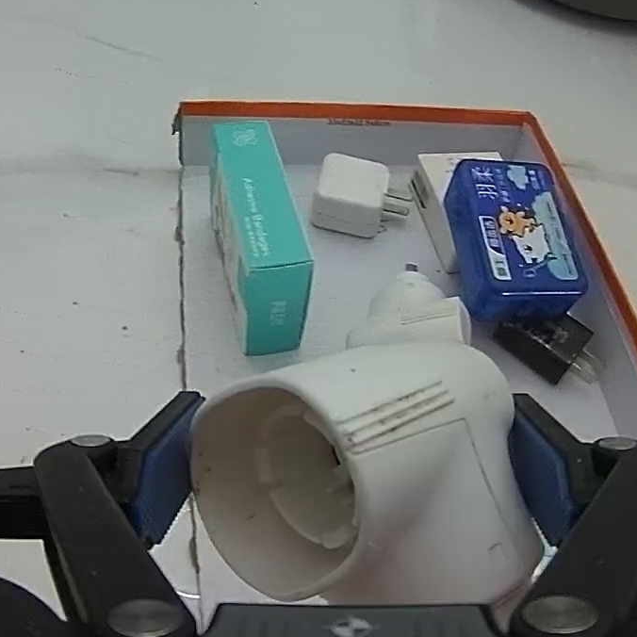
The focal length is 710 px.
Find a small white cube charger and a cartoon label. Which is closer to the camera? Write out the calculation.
Small white cube charger: pixel (351, 196), depth ~ 39.8 cm
Cartoon label: pixel (514, 241), depth ~ 35.6 cm
Depths: 35.6 < 39.8
Closer to the camera: cartoon label
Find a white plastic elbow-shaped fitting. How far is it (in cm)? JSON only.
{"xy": [360, 486], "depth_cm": 9.8}
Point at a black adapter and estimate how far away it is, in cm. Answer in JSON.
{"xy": [547, 350], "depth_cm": 36.0}
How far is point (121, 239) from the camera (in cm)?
38.9
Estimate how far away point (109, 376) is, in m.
0.330
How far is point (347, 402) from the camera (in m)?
0.103
